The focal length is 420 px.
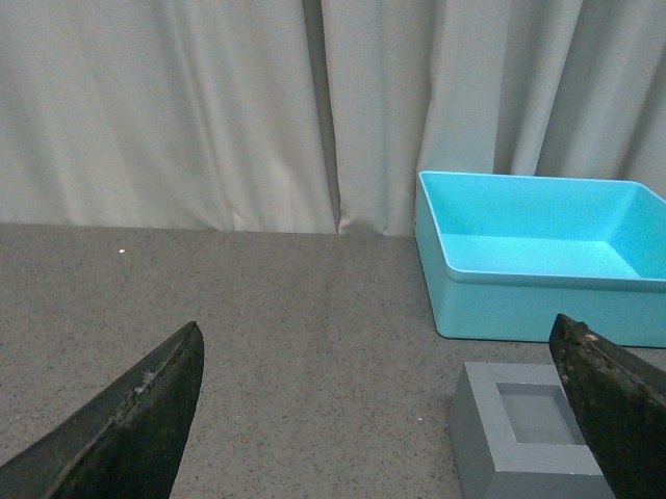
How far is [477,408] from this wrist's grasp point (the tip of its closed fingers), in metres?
0.240

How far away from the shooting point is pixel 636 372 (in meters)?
0.076

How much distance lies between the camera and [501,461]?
26.7 cm

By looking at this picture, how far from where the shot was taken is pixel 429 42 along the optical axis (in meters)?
0.520

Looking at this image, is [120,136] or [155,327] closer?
[155,327]

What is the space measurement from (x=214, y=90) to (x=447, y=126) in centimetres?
31.1

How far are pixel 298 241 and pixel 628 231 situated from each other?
0.484 m

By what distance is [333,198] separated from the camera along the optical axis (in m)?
0.621

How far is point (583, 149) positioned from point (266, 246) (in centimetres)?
47.4

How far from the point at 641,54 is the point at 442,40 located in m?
0.258

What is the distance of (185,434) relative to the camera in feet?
0.291

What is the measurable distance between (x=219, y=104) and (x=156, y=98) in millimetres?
87

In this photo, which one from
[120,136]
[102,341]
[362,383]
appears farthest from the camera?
[120,136]

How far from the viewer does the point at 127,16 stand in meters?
0.501

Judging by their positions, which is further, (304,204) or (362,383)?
(304,204)

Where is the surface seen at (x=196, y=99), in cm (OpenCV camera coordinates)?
(-18.2, -21.0, 55.4)

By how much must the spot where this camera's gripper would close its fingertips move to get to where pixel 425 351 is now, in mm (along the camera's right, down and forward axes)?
(90, 85, 346)

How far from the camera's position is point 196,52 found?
516mm

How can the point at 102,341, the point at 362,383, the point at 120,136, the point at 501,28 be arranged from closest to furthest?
the point at 362,383 < the point at 102,341 < the point at 501,28 < the point at 120,136

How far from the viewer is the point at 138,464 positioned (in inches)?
2.80

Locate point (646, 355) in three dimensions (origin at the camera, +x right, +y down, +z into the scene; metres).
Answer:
(0.342, 0.108, 0.447)

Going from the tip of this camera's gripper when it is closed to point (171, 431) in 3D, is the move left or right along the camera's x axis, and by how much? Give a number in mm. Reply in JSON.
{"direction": "left", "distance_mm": 42}

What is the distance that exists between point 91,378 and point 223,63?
397 millimetres

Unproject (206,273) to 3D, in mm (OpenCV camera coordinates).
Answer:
(-168, 24, 557)

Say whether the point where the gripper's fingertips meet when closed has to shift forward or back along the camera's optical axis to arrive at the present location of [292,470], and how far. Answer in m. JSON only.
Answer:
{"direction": "forward", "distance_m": 0.236}

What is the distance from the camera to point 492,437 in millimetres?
281
